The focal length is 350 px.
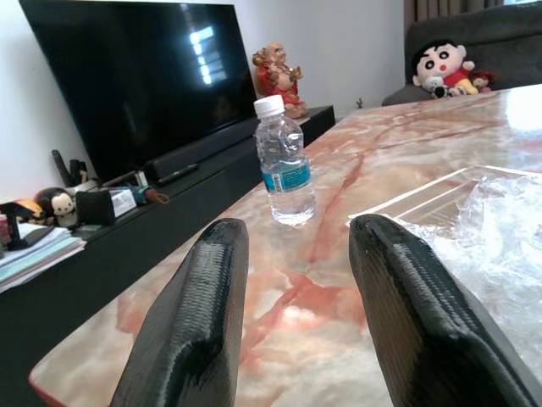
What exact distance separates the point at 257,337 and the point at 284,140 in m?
0.190

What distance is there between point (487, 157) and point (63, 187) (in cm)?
125.7

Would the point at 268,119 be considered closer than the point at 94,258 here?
Yes

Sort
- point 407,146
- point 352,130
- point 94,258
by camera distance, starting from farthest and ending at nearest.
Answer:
1. point 94,258
2. point 352,130
3. point 407,146

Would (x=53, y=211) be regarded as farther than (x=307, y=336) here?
Yes

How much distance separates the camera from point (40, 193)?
110.2cm

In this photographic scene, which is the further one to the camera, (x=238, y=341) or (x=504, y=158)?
(x=504, y=158)

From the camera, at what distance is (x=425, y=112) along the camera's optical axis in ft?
2.337

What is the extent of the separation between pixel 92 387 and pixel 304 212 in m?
0.239

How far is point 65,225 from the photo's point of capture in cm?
104.3

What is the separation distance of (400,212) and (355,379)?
0.617ft

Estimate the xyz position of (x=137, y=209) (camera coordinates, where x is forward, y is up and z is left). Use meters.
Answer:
(1.023, -0.021, 0.406)

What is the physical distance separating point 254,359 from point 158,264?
7.51 inches

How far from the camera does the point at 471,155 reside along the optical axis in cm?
43.9

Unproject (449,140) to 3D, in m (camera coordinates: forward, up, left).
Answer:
(0.517, 0.093, -0.265)

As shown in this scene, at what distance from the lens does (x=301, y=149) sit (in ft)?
1.164

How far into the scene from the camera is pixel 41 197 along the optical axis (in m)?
1.088

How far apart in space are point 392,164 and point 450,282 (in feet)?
1.444

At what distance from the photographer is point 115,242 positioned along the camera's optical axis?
94.2 centimetres

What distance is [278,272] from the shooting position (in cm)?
30.0

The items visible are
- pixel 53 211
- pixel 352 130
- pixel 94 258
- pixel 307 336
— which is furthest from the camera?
pixel 53 211

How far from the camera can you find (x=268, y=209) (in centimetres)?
43.3

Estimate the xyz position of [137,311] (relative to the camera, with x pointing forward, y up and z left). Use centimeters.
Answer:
(30.2, -9.7, 12.0)
